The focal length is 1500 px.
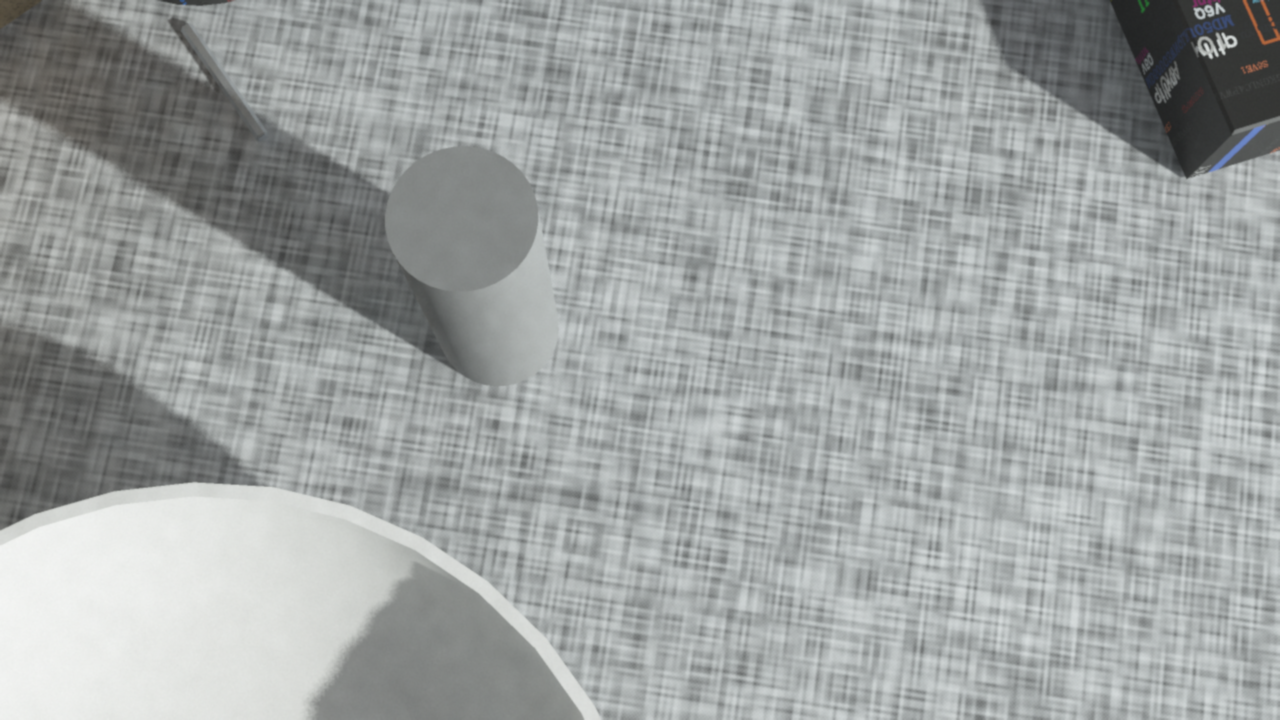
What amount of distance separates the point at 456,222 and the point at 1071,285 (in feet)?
0.56

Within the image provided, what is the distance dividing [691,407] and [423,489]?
70 mm

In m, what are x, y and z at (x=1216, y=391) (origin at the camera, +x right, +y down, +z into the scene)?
(0.146, 0.008, 0.379)

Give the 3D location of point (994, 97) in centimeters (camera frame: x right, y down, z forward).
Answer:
(9.4, -7.0, 39.8)

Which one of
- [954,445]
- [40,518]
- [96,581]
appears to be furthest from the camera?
[954,445]

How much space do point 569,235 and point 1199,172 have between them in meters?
0.16

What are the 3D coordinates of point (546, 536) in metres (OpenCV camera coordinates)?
(-0.023, 0.044, 0.370)

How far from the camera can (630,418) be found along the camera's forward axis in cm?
37.7

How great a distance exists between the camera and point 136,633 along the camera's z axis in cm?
34.7

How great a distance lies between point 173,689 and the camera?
35.3 cm

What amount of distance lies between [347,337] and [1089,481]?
7.50 inches

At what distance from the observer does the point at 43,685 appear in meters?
0.34

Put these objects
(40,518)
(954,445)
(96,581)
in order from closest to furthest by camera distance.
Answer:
(40,518), (96,581), (954,445)

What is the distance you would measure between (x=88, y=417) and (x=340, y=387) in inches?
2.50

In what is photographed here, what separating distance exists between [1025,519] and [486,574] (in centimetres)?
13.4

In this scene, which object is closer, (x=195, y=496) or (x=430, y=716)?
(x=195, y=496)

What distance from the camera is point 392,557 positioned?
0.33 m

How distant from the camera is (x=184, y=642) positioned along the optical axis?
351 millimetres

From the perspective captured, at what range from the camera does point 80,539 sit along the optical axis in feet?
1.07

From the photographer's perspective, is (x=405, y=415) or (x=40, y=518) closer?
(x=40, y=518)

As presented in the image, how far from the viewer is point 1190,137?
0.38 m

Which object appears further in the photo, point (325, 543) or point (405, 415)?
point (405, 415)

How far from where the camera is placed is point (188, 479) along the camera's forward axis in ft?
1.22
